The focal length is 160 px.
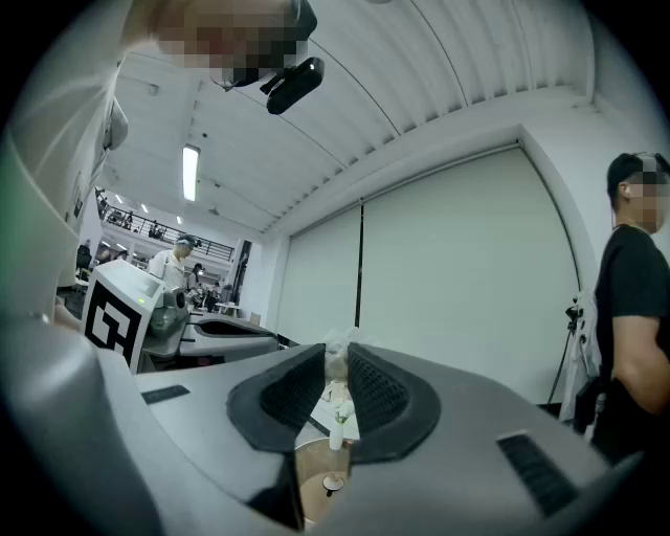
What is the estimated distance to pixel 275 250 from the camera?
311.9cm

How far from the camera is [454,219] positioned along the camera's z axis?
106.1cm

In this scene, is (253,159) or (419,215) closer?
(419,215)

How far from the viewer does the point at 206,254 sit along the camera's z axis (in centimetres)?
835.9

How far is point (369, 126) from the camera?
127.4cm

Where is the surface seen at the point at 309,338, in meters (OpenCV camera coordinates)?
(-0.330, 0.944, 1.947)

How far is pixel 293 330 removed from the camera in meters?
2.267

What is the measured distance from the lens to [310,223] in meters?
2.650

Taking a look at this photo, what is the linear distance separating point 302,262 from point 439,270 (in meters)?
2.052

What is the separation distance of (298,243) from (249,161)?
5.218 ft

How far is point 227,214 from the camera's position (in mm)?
3030

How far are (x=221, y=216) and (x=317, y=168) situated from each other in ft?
8.911

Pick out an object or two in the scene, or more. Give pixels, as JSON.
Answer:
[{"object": "crumpled white tuft", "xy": [337, 344]}]

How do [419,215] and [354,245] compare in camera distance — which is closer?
[419,215]

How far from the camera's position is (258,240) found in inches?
149.36

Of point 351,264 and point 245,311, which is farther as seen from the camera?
point 245,311

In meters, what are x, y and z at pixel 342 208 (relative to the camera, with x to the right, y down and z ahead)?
(0.114, -0.803, 2.123)

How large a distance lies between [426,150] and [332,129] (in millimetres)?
965
